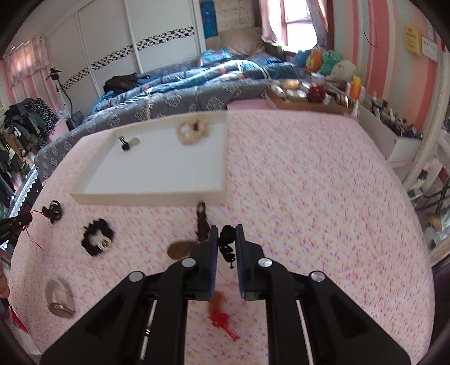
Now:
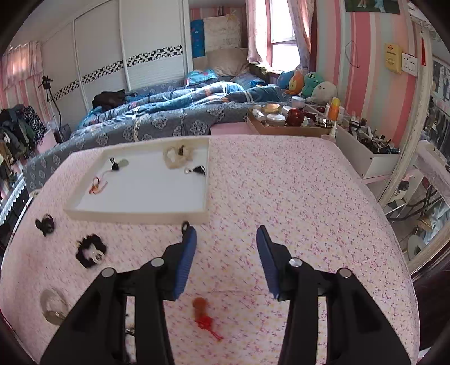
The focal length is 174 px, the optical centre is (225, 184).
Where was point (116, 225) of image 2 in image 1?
[125, 207]
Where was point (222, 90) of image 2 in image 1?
[237, 68]
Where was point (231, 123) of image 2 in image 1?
[248, 100]
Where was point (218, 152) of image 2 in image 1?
[236, 127]
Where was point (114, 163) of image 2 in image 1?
[124, 143]
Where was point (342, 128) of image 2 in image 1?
[364, 108]
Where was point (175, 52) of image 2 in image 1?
[186, 33]
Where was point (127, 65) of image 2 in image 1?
[137, 49]
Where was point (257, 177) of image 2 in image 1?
[280, 153]
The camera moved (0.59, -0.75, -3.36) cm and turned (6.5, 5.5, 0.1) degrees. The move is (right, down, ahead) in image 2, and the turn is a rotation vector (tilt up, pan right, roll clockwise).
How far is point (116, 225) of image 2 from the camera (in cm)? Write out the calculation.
Same point in image 1: (125, 207)
Lens distortion: too large to triangulate
Estimated depth ≈ 27.2 cm
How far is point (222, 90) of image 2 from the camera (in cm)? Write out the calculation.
Same point in image 1: (237, 68)
Lens distortion: too large to triangulate
Estimated depth ≈ 132.4 cm
